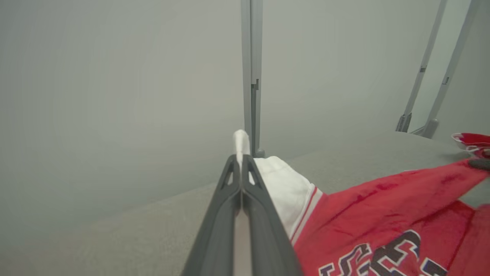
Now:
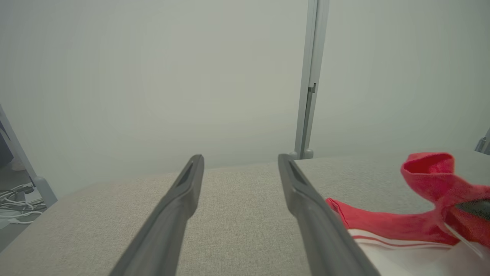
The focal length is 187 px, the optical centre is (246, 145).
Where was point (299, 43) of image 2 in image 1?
[236, 33]
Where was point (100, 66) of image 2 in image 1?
out of view
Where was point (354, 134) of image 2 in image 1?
[301, 127]
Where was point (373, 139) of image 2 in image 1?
[318, 129]
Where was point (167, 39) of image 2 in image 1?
[52, 31]
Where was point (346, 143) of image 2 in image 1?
[295, 137]
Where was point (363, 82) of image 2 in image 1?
[304, 73]
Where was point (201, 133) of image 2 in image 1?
[129, 151]
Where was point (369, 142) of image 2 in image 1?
[314, 132]
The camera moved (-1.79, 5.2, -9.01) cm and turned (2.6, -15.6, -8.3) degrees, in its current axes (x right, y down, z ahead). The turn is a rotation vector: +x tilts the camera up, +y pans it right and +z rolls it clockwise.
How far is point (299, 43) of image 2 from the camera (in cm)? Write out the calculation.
Same point in image 1: (236, 33)
Lens distortion: small
Without the rotation = (236, 33) rotated by (-2.6, 15.6, 8.3) degrees = (303, 44)
Parallax in x = 303 - 299 = 4 px, too small to triangulate
Depth by eye ≈ 61.3 cm
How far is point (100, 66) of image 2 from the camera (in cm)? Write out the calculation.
Same point in image 1: out of view, so can't triangulate
Depth by eye ≈ 55.1 cm
